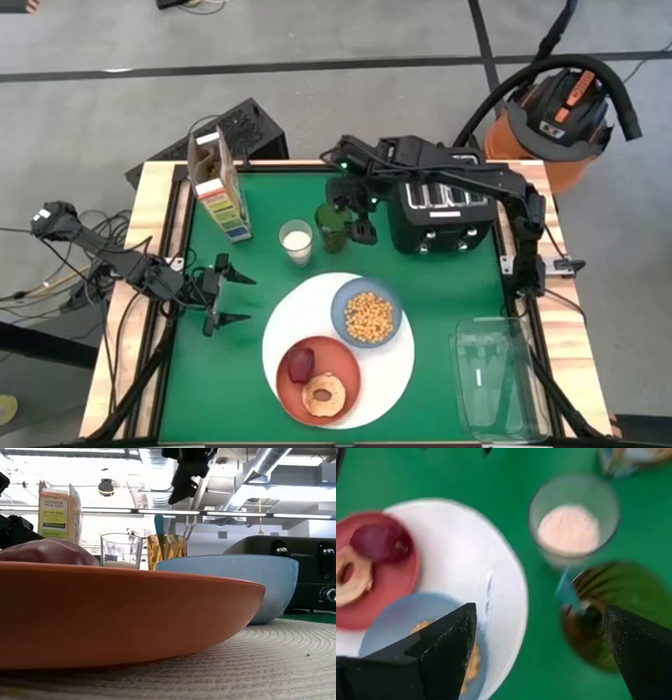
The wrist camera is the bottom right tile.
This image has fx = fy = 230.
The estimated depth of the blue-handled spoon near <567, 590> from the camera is 7.0 inches.
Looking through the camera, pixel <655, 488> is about 13.7 inches away.
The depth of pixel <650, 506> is 13.6 inches.
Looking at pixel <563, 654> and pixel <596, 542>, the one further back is pixel <563, 654>.
